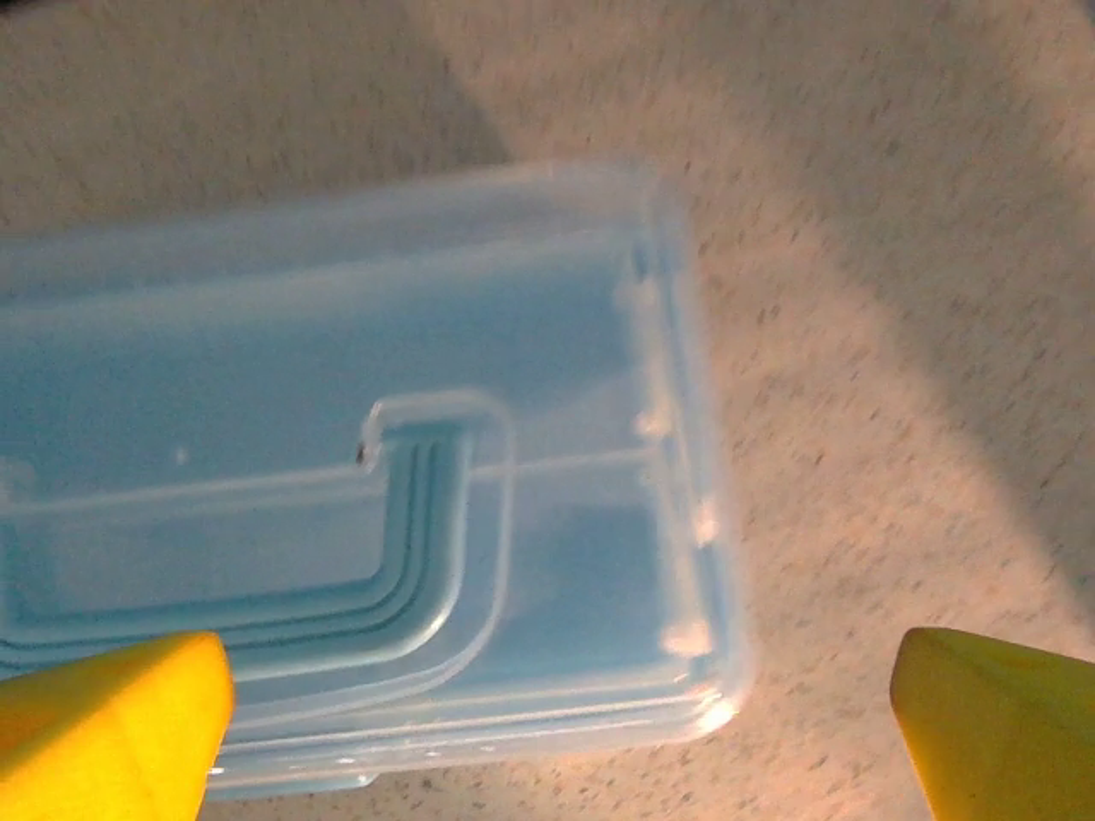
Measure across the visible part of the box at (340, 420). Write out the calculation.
True span ~ 24.7 cm
Edges: (310, 202), (390, 773)
Apparent span = sqrt((390 - 310)**2 + (773 - 202)**2) = 577 px
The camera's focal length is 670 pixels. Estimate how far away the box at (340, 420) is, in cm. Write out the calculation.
Distance from the camera = focal length * true span / apparent span = 670 * 24.7 / 577 = 28.7 cm
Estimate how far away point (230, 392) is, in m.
0.289
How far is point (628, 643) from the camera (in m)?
0.262
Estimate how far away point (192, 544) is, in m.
0.273
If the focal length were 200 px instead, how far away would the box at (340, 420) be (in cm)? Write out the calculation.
Distance from the camera = focal length * true span / apparent span = 200 * 24.7 / 577 = 8.6 cm
